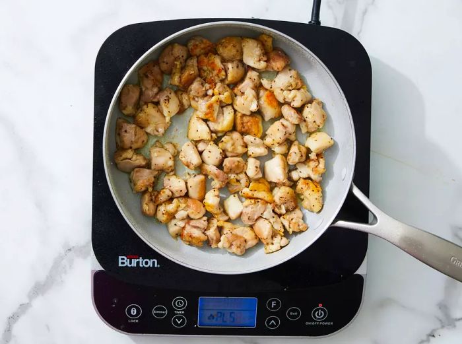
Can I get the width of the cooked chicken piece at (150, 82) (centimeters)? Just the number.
2.4
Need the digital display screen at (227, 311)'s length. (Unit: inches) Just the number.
2.6
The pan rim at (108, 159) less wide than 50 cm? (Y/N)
Y
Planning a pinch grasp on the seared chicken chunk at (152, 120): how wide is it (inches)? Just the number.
1.5
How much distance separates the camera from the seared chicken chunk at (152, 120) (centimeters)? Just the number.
92.5
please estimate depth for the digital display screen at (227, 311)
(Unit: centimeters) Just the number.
94.0
